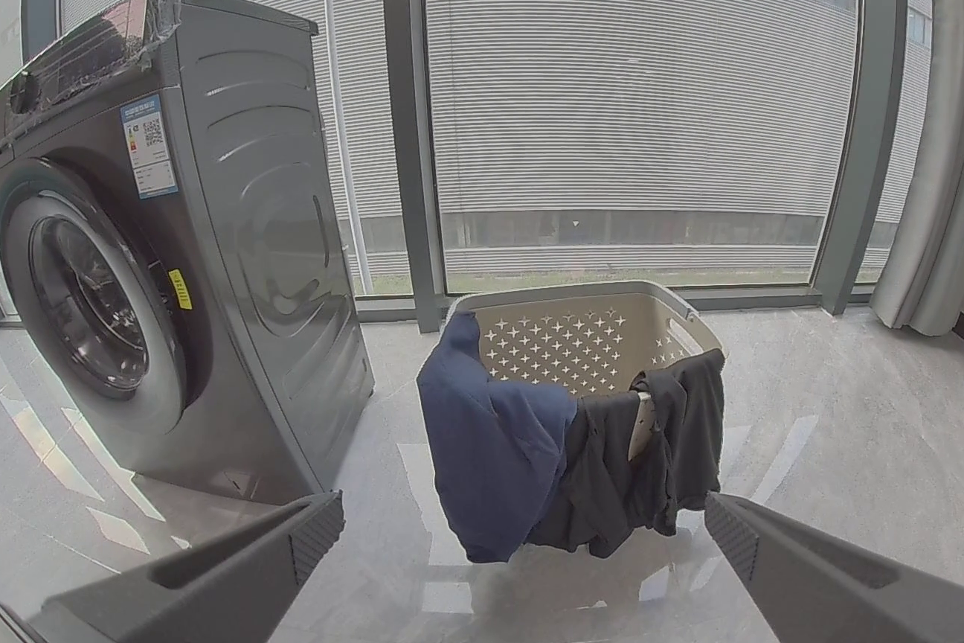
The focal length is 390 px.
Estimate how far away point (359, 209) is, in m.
1.127
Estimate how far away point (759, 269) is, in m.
1.297
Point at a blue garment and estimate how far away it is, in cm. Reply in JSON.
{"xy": [495, 436], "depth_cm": 40.0}
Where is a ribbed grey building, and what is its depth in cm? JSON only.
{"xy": [674, 59], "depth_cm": 96.2}
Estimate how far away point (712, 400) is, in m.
0.462
